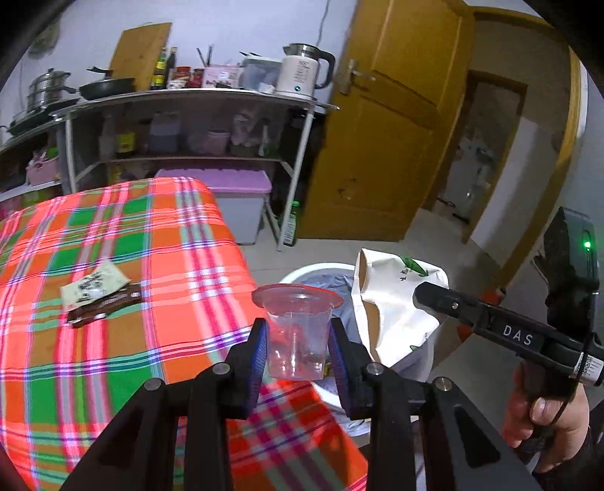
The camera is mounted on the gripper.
distance camera to the yellow door near (396, 132) (centimetres): 100.4
the metal shelf near (196, 92) range from camera (centimetres): 58.6
depth at the plaid cloth near (113, 301) (centimetres): 16.8
range to the bin near (302, 273) (centimetres): 34.9
viewer distance to the bag near (393, 301) (centimetres): 16.6
which farther the spot at (330, 255) vs the purple-lidded box near (234, 199): spot at (330, 255)
straight-line distance the metal shelf near (196, 92) to the plaid cloth near (113, 301) (centimetres): 78.3
